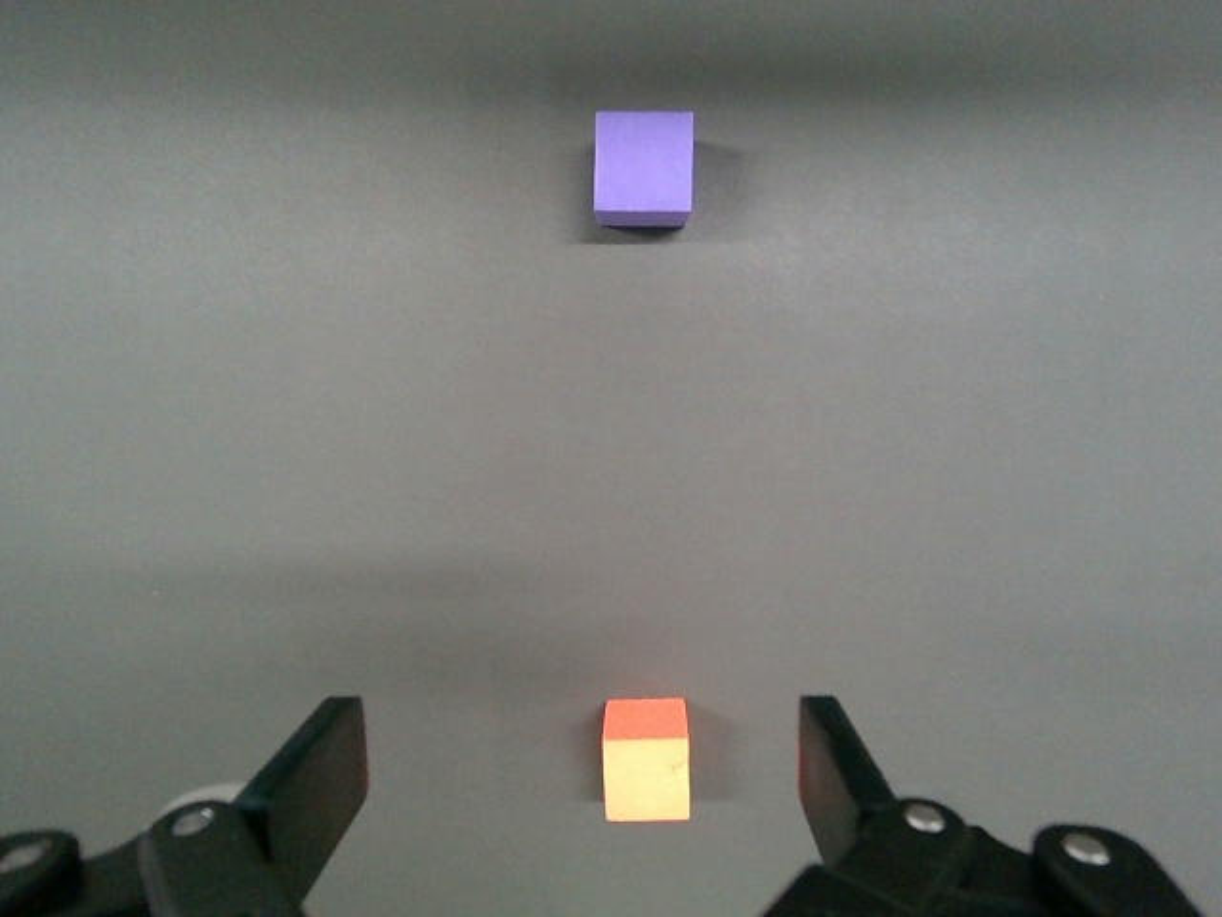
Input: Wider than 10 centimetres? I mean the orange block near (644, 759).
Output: No.
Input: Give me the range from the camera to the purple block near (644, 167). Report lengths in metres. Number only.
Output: 0.464
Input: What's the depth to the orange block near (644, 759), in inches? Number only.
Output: 20.2
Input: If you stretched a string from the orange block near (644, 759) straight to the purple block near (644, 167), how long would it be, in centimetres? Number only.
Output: 39.6
